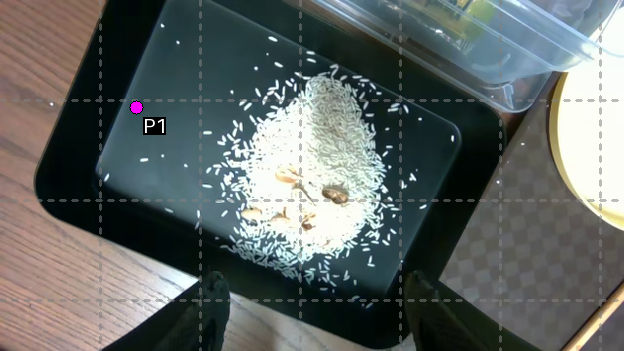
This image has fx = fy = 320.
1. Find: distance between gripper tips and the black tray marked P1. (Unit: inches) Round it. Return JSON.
{"result_in": 8}
